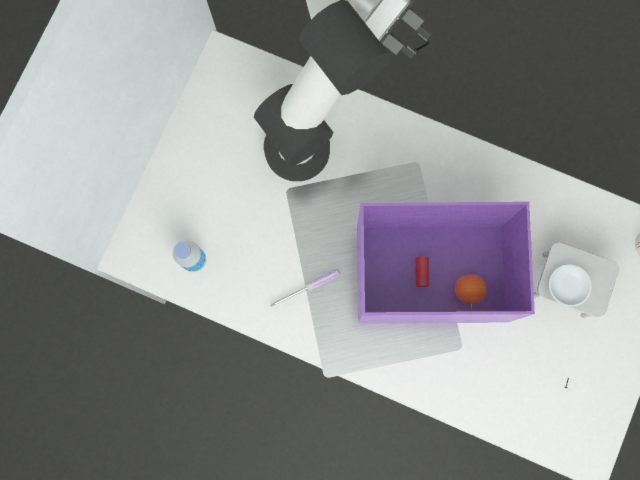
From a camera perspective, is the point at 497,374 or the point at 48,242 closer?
the point at 48,242

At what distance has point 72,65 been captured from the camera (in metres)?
1.191

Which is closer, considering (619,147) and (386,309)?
(386,309)

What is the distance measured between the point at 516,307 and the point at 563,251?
144mm

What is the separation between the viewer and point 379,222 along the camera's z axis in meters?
1.606

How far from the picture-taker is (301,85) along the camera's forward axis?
1.400 metres

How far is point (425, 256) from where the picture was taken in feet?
5.419

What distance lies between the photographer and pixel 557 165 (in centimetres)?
239.9

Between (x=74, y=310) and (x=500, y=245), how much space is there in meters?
1.297

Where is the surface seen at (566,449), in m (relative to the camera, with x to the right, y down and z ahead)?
(0.481, 0.409, 1.587)

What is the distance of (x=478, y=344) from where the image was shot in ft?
5.327

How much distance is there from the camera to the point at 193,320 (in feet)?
7.676

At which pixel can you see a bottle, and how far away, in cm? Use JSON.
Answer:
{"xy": [189, 256], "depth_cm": 154.6}

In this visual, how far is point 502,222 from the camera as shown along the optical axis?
5.292 feet

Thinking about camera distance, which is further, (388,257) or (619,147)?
(619,147)

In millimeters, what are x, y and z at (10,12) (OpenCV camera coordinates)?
(-955, -702, 2507)

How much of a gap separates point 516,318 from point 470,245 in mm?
202

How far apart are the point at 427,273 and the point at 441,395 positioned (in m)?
0.243

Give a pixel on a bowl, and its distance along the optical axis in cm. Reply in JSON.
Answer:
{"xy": [570, 285], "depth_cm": 154.0}
